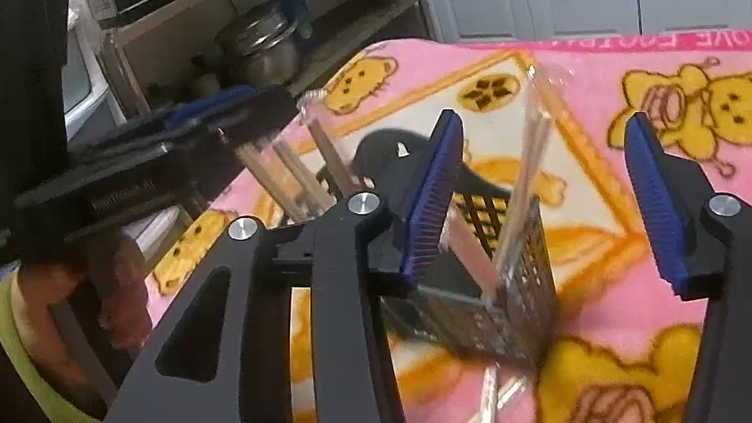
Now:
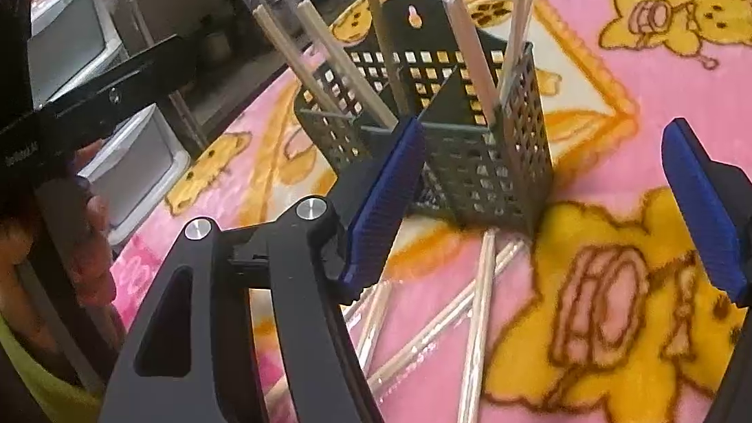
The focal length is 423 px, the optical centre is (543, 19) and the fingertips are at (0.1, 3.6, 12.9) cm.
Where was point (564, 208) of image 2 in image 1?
[569, 344]
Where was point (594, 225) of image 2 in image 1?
[600, 365]
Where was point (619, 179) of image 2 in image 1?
[628, 314]
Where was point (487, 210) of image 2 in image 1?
[487, 347]
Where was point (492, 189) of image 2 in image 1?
[491, 332]
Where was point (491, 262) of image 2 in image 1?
[494, 396]
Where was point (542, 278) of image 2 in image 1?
[545, 415]
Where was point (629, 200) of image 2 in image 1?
[638, 341]
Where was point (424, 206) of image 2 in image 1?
[421, 335]
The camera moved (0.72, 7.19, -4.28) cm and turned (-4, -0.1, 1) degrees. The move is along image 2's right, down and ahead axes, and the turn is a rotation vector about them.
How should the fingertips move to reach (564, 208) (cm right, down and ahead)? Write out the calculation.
Same point in image 1: (569, 344)
Lens distortion: too large to triangulate
Estimated depth ≈ 28.8 cm
Right of the camera ≈ 1.6 cm
Down from the camera ≈ 13.8 cm
Offset = (right, down, depth) − fingertips = (1.6, 13.8, 28.8) − (0.1, 3.6, 12.9) = (1.5, 10.2, 15.9) cm
Would the fingertips close on that exact spot? no
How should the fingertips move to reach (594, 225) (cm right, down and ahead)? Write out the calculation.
Same point in image 1: (600, 365)
Lens distortion: too large to triangulate
Estimated depth ≈ 26.7 cm
Right of the camera ≈ 3.5 cm
Down from the camera ≈ 14.3 cm
Offset = (right, down, depth) − fingertips = (3.5, 14.3, 26.7) − (0.1, 3.6, 12.9) = (3.4, 10.7, 13.8) cm
Would the fingertips close on that exact spot? no
